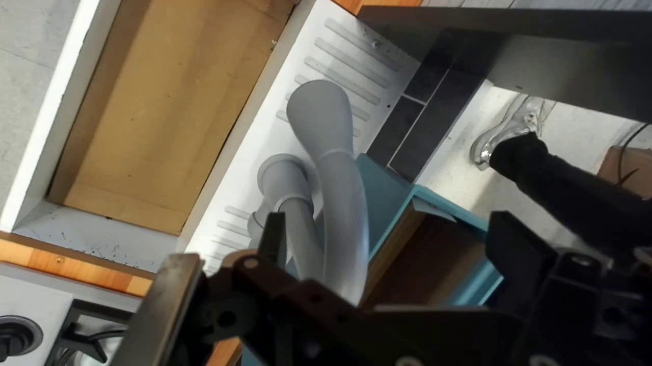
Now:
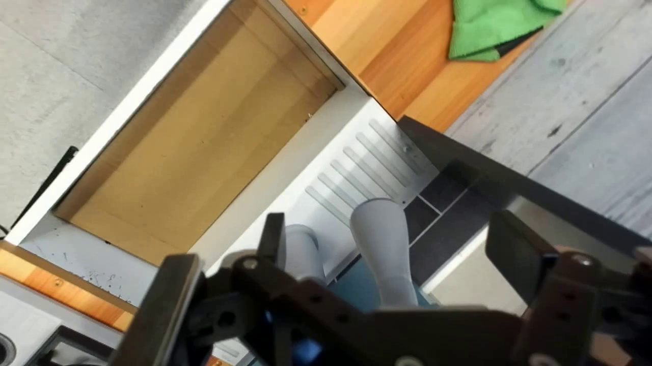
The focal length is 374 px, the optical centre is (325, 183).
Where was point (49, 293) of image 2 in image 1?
[54, 271]
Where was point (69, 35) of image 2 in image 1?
[41, 37]
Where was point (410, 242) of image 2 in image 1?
[399, 144]
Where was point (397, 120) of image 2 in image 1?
[356, 13]
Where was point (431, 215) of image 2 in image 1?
[416, 110]
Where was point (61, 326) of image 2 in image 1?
[75, 300]
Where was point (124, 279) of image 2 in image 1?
[128, 248]
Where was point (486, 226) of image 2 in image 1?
[473, 98]
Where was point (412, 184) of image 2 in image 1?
[393, 84]
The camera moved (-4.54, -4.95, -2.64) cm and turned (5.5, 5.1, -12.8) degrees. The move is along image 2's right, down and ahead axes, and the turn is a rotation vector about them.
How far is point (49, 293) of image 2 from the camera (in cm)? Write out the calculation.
Match in image 1: (54, 271)
Lens distortion: small
Corrected for the turn = (54, 271) rotated by (-5.5, -5.1, 12.8) degrees = (-25, 245)
Disparity in x = -25 − 49 = -74 px
Pixels from centre = -25 − 325 = -350 px
Depth = (focal length × move right − pixels from centre × move ahead) / disparity = (374 × (-4.54) − (-350) × (-2.64)) / (-74) = (-1697.96 − 924) / (-74) = -2621.96 / (-74) = 35.4 cm
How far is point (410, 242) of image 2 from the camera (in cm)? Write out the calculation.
Match in image 1: (399, 144)
Lens distortion: small
Corrected for the turn = (399, 144) rotated by (-5.5, -5.1, 12.8) degrees = (368, 193)
Disparity in y = 193 − 242 = -49 px
Pixels from centre = 193 − 183 = 10 px
Depth = (focal length × move down − pixels from centre × move ahead) / disparity = (374 × (-4.95) − 10 × (-2.64)) / (-49) = (-1851.3 − (-26.4)) / (-49) = -1824.9 / (-49) = 37.2 cm
